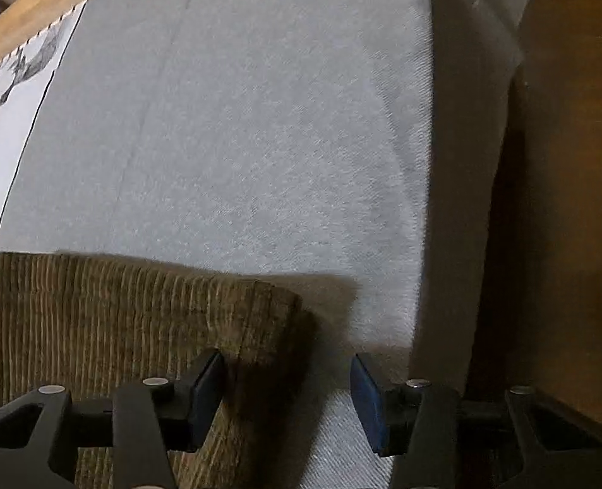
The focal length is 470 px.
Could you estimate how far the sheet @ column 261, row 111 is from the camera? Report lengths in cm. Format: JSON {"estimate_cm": 21.0}
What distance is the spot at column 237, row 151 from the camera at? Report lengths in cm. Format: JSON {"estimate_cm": 20.9}
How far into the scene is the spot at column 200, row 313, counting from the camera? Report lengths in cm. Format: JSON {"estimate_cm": 16.8}
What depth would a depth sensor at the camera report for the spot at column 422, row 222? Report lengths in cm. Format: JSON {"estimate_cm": 15.4}
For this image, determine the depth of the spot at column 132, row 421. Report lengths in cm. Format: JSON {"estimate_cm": 7.8}
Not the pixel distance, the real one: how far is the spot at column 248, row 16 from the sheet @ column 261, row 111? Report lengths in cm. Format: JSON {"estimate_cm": 7.6}
